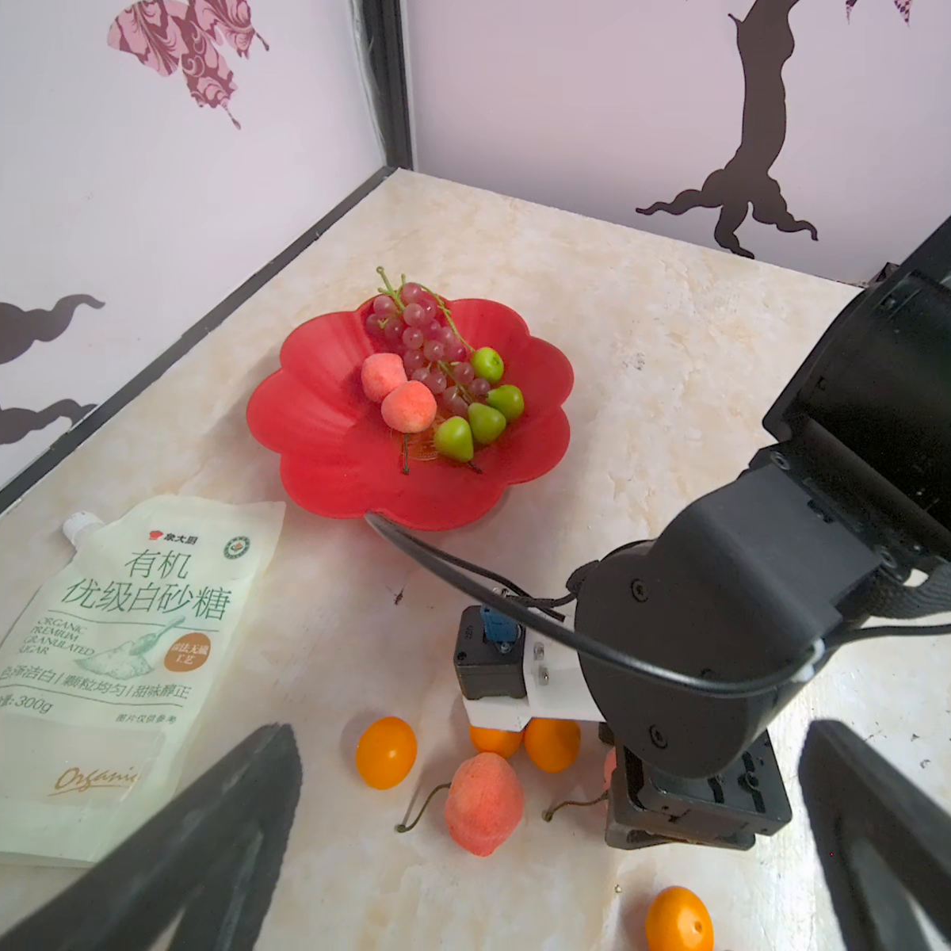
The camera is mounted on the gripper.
Determine the axial distance between the fingertips and the red fruit bowl seen at (312, 418). (Unit: m) 0.346 m
How far in front of the end effector tip, along its axis, is the white pouch seen at (54, 764)? (Unit: m) 0.120 m
How far should you strafe to line up with the red fruit bowl seen at (312, 418)? (Unit: m) 0.188 m to the left
How much lateral travel brings the tool tip in line with the white pouch seen at (54, 764)? (Unit: m) 0.253 m to the left
Up-down offset from the TCP line to the white pouch seen at (54, 764), per the wrist camera? (Unit: m) 0.171 m down
